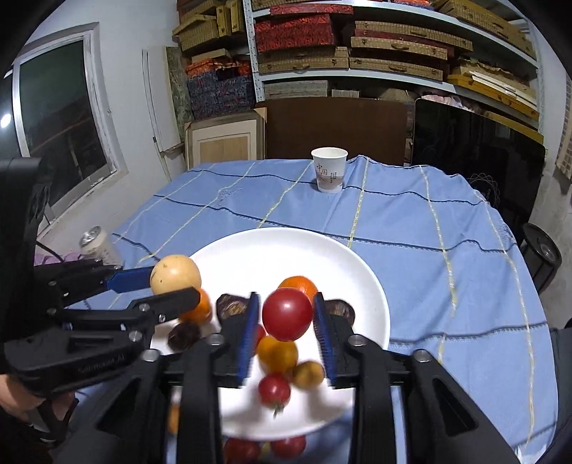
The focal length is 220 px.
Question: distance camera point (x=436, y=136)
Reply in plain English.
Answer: Measured from the camera, point (x=436, y=136) is 85.2 cm away.

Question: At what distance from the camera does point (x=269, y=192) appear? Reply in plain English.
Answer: Seen from the camera, point (x=269, y=192) lies at a depth of 47.0 cm.

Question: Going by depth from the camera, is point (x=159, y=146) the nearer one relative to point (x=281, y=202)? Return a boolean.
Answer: False

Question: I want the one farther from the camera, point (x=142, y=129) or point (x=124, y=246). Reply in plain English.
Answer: Measured from the camera, the farther of point (x=142, y=129) and point (x=124, y=246) is point (x=142, y=129).

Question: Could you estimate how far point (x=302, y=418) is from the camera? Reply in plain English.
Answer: Measured from the camera, point (x=302, y=418) is 13.6 cm away.

